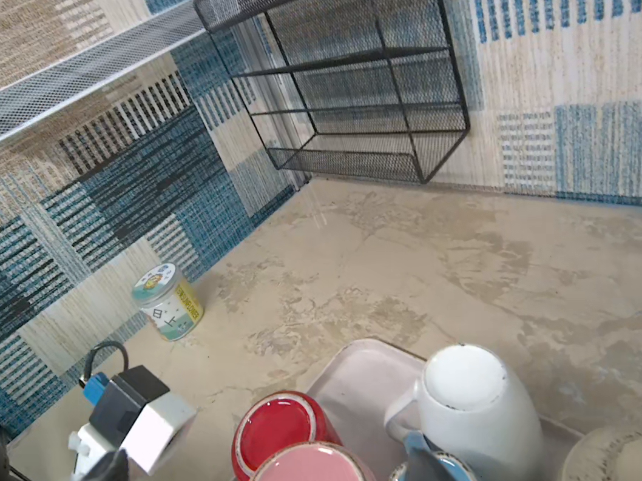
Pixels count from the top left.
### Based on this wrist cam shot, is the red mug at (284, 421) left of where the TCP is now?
No

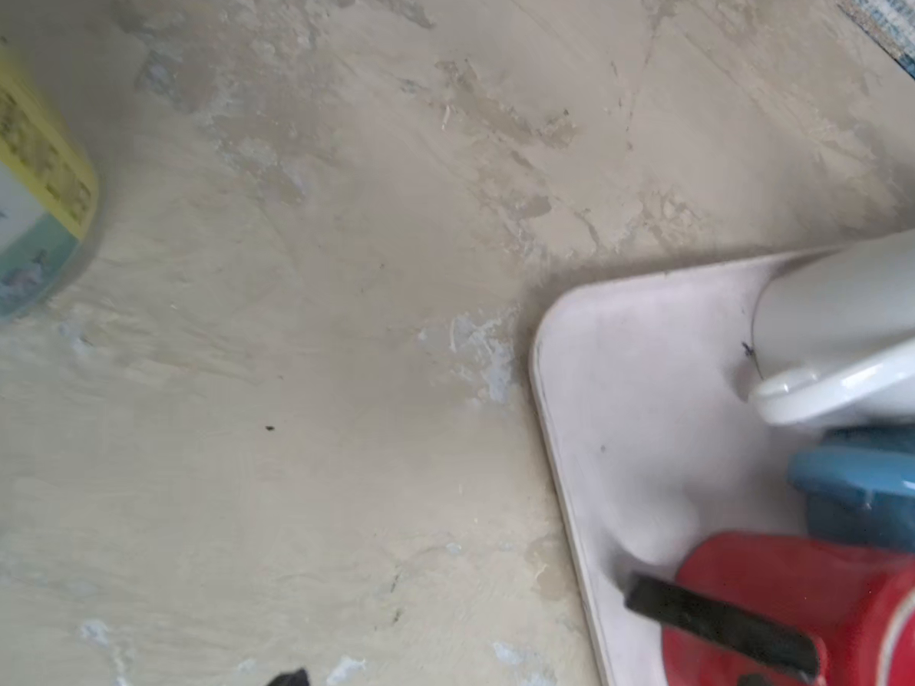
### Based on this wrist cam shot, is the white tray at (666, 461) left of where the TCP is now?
No

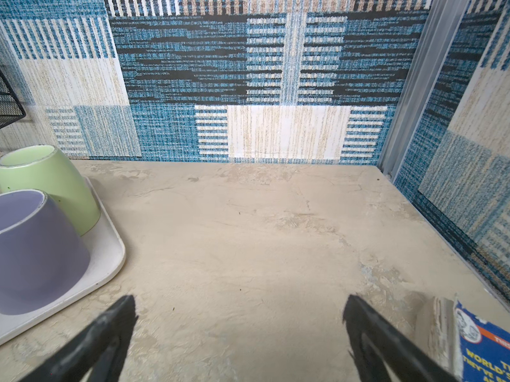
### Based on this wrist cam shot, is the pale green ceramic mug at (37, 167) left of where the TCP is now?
Yes

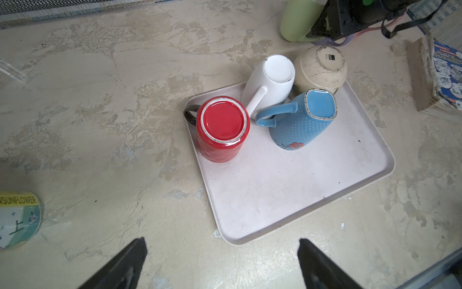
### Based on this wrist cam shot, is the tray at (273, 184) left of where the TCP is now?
No

